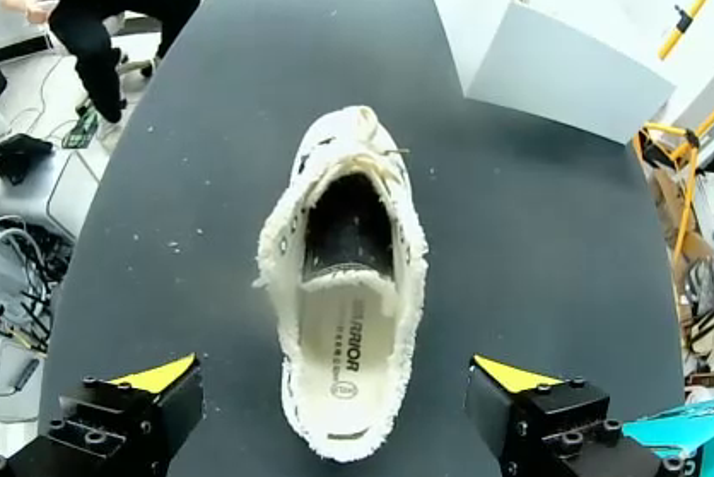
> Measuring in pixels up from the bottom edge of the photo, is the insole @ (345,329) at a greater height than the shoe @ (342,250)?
no
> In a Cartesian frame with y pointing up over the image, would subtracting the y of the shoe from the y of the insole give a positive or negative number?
negative
